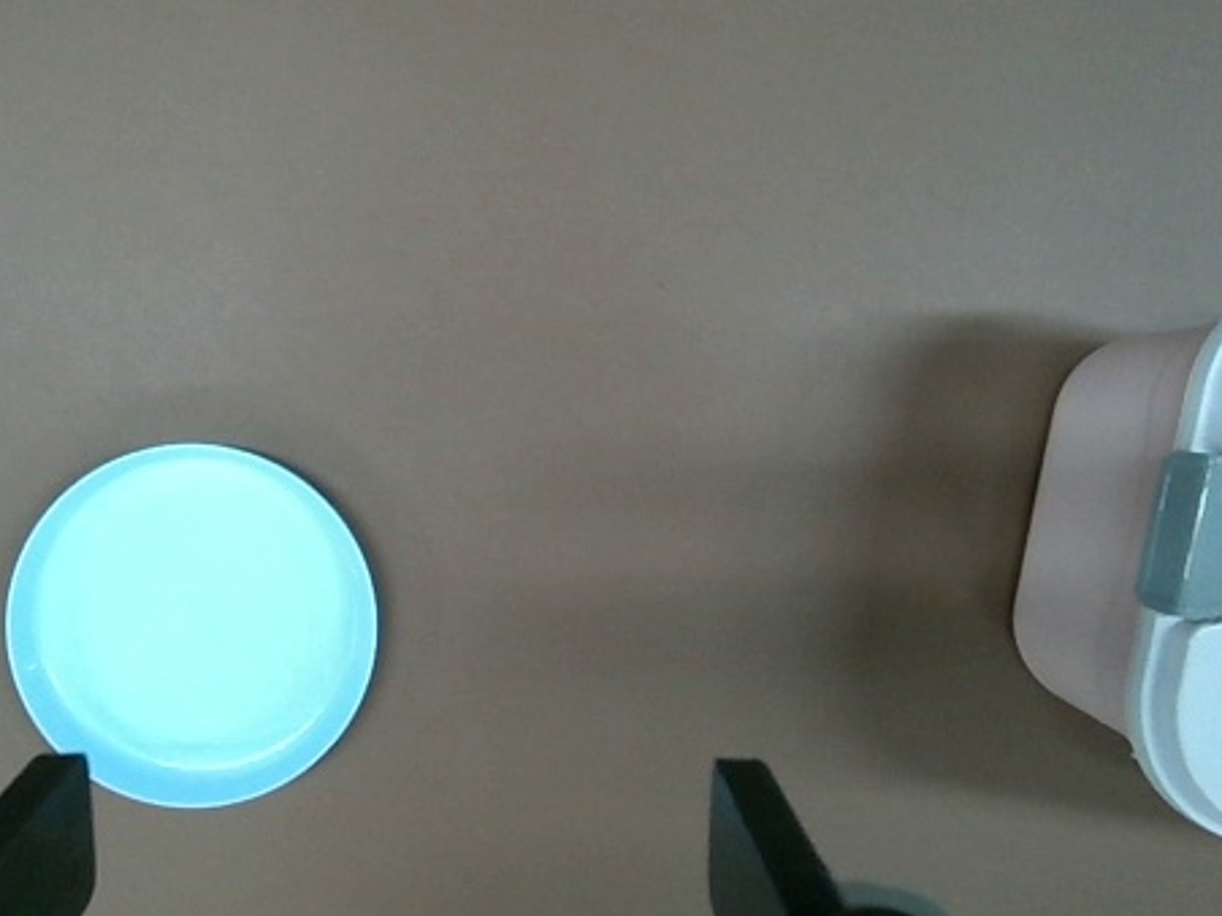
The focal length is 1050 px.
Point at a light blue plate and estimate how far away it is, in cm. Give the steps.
Location: (193, 621)
Edge pixels: (6, 626), (377, 626)
Span in the image = 377 - 6 = 371 px
Physical span ≈ 18.7 cm
Depth = focal length · physical span / span in the image = 1050 · 18.7 / 371 = 52.9 cm
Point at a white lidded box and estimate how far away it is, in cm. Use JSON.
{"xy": [1220, 573], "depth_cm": 40.7}
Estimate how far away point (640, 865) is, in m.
0.562
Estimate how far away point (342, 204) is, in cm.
54.2
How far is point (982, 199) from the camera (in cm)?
55.7
